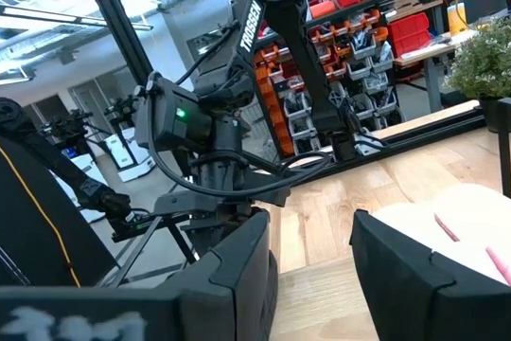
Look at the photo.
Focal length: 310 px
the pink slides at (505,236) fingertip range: 24cm.
